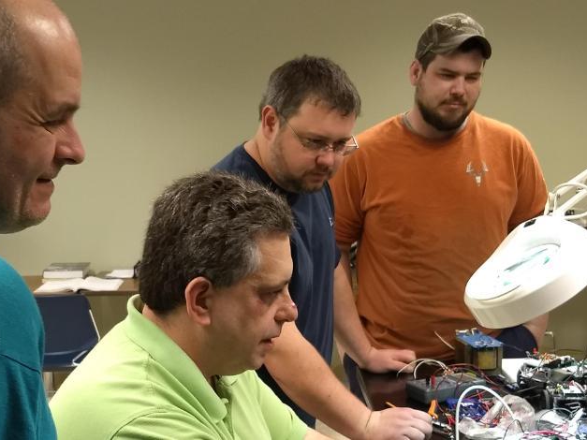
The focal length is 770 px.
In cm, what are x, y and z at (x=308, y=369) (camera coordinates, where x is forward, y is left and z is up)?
(158, -3, -31)

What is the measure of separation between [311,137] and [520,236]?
51cm

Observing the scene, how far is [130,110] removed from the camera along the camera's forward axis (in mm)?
4311

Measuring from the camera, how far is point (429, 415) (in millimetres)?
1639

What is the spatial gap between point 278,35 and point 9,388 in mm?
3920

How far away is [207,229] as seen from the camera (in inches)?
43.5

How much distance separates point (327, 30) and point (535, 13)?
1.16 m

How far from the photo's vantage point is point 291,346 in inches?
61.5

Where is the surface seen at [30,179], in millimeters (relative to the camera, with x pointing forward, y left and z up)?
(661, 230, 36)

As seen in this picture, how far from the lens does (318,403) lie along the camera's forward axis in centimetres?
159

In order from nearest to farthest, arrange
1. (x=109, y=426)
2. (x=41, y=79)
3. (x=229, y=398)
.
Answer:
(x=41, y=79) → (x=109, y=426) → (x=229, y=398)

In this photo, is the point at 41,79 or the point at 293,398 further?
the point at 293,398

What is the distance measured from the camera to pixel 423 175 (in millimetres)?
2353

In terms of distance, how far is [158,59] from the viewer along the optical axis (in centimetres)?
428

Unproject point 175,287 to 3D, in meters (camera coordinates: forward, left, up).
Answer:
(1.11, 0.17, -0.10)

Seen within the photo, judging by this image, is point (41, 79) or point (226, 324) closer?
point (41, 79)

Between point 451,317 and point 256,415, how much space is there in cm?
111

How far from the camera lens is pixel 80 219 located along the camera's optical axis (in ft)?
14.4

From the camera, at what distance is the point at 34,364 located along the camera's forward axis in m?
0.59

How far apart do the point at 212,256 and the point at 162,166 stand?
3369 mm

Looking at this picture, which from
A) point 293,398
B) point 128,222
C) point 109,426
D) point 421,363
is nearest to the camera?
point 109,426

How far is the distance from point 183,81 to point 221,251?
3.35m
